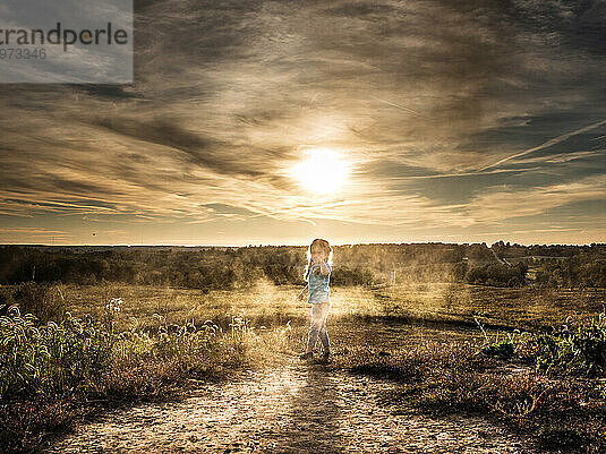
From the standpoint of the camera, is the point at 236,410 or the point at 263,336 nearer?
the point at 236,410

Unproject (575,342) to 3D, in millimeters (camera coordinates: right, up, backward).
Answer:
(4899, -2078, -9067)

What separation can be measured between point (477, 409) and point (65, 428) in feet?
17.5

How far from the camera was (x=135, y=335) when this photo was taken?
1000 centimetres

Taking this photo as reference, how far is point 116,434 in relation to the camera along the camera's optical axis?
19.8 ft

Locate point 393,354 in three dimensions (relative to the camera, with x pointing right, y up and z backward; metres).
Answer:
(1.87, -2.64, -10.40)

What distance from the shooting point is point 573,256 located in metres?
40.6

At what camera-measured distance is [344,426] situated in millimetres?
6355

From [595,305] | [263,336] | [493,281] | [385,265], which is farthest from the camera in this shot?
[385,265]

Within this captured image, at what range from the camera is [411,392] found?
7813mm

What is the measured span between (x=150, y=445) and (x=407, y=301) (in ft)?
74.9

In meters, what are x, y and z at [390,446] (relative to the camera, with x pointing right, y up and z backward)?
(0.98, -2.46, -5.66)

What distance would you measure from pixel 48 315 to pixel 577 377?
1443 cm

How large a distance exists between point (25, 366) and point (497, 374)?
7475 mm

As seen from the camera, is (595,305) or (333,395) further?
(595,305)

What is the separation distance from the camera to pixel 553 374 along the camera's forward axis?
8.34m

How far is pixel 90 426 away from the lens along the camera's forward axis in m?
6.31

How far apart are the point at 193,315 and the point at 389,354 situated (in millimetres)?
11030

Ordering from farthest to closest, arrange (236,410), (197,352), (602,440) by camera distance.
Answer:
(197,352)
(236,410)
(602,440)

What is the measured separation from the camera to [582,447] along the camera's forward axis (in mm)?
5377

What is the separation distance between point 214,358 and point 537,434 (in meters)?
6.04

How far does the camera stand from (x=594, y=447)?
209 inches

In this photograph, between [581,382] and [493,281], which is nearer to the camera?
[581,382]
